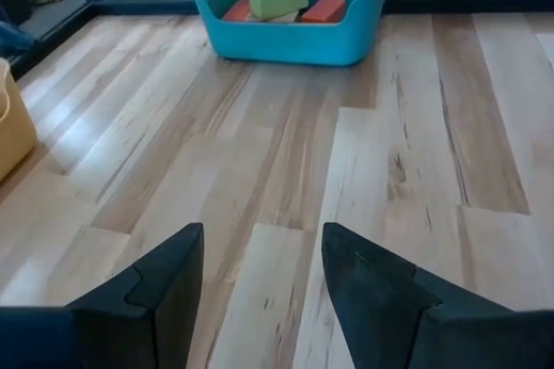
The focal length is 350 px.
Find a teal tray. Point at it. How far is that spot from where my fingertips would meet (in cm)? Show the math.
Where the fingertips would meet: pixel (267, 240), depth ≈ 11.0 cm
Teal tray: pixel (319, 44), depth ≈ 34.5 cm
Forward = object depth − fingertip depth = 34.5 − 11.0 = 23.5 cm
Right of the fingertips ≈ 7.5 cm
Down from the fingertips ≈ -15.5 cm
Total distance = √(forward² + right² + down²) = √(23.5² + 7.5² + (-15.5)²) = 29.1 cm
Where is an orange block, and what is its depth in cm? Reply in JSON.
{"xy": [326, 12], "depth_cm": 38.4}
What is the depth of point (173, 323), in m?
0.071
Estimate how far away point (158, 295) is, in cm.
6.3
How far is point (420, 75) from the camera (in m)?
0.341
